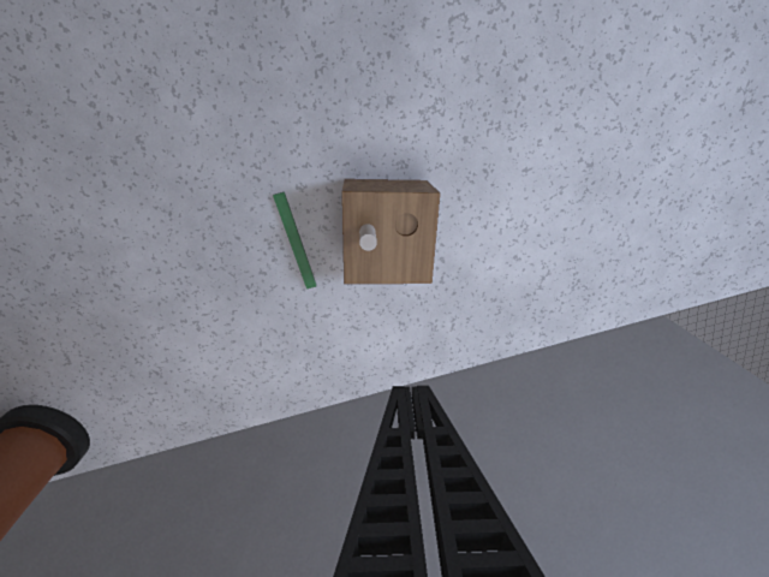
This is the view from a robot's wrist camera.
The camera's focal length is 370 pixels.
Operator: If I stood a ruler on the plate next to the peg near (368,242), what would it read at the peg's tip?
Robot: ~2.6 centimetres
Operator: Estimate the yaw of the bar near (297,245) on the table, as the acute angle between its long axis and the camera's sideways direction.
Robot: ~77°
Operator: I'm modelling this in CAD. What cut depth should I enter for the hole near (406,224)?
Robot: ~0.4 centimetres
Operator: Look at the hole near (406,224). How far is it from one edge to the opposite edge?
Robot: ~1.8 centimetres
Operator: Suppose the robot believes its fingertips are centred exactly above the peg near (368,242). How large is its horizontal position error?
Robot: ~2.1 centimetres
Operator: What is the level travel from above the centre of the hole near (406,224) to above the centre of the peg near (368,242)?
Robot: ~3.0 centimetres
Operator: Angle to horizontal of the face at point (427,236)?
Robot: ~0°
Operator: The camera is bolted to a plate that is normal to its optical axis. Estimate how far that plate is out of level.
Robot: ~26°
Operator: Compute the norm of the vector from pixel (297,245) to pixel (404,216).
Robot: ~10.9 centimetres
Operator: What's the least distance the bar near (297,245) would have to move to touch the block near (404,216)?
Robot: ~3.4 centimetres
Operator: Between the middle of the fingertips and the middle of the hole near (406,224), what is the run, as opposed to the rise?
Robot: ~2.7 centimetres
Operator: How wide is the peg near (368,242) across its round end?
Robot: ~1.2 centimetres
